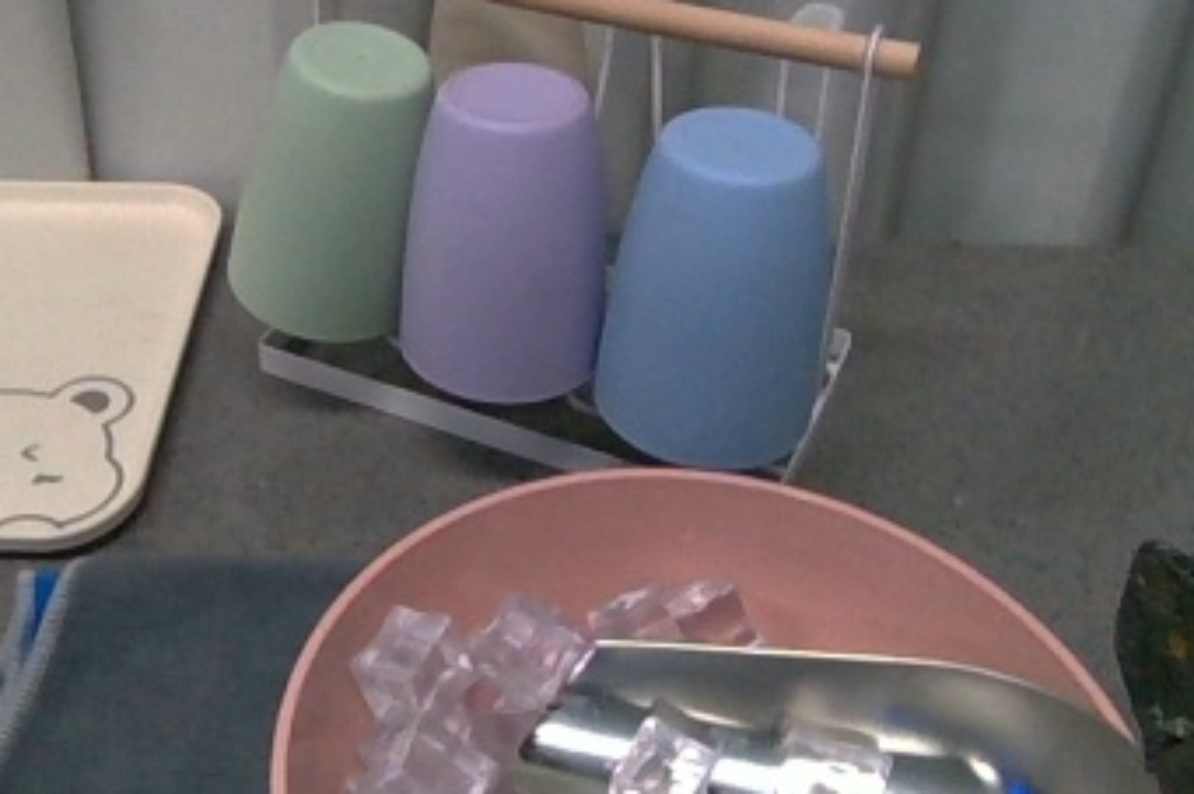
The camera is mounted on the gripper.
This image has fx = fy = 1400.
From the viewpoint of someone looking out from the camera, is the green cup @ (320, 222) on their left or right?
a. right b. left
b
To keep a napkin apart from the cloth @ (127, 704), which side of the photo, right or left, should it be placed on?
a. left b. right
b
